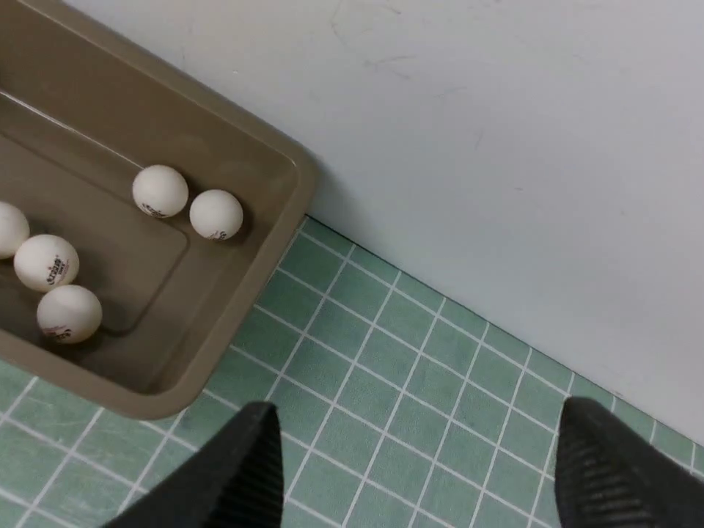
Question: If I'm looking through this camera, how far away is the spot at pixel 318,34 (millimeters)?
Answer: 414 mm.

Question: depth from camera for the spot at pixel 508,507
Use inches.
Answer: 21.2 in.

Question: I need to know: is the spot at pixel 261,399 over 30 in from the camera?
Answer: No.

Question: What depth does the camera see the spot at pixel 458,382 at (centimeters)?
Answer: 57.2 cm.

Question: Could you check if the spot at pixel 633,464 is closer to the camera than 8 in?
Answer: Yes.

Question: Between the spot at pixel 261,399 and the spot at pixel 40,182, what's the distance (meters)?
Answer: 0.232 m.

